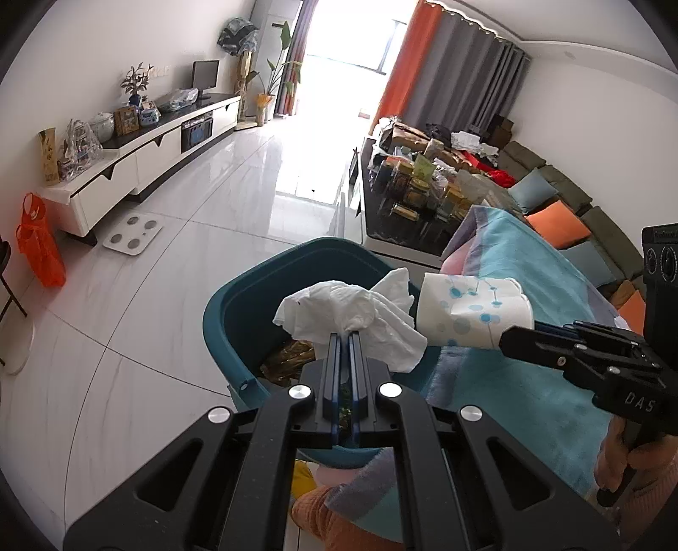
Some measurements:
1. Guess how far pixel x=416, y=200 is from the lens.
roughly 97.5 cm
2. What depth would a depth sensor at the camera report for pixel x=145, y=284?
roughly 84.6 cm
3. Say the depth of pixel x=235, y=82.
roughly 210.6 cm
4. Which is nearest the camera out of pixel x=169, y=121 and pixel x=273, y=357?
pixel x=273, y=357
